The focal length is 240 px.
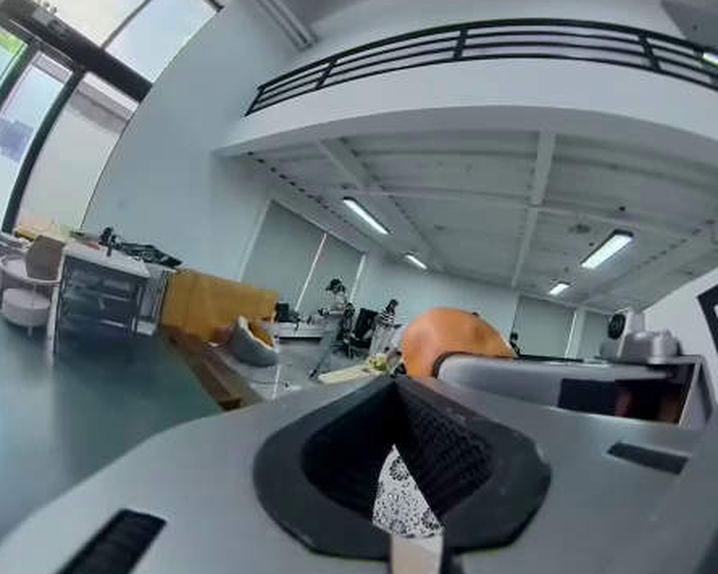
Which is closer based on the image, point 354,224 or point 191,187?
point 191,187

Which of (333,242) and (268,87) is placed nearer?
(268,87)

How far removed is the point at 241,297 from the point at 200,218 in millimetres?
1358

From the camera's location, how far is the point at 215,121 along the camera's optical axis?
267.0 cm

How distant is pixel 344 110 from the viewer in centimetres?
151.8

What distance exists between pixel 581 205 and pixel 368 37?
10.009ft

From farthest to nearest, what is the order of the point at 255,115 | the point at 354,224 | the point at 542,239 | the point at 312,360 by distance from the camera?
the point at 354,224 → the point at 312,360 → the point at 542,239 → the point at 255,115

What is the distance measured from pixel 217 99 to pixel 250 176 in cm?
122.7

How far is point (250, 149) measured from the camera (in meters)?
2.427

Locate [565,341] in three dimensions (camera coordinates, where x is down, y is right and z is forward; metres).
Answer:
(1.278, 4.347, 4.136)

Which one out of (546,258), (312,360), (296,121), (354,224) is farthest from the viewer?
(354,224)

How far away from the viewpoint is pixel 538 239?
8.889 feet

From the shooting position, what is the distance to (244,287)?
149.55 inches

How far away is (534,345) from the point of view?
4436 millimetres

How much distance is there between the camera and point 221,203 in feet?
10.533

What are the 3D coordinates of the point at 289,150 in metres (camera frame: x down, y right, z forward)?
(-1.692, -0.907, 2.756)

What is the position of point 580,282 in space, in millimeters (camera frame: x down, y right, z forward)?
(25, 4162, 3558)

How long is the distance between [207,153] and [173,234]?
3.819 ft

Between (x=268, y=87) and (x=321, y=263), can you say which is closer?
(x=268, y=87)

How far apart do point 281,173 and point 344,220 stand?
1.890 metres

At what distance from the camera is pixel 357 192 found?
2.888m

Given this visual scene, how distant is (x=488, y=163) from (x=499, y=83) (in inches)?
35.45

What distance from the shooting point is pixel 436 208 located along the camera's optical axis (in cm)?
303.5
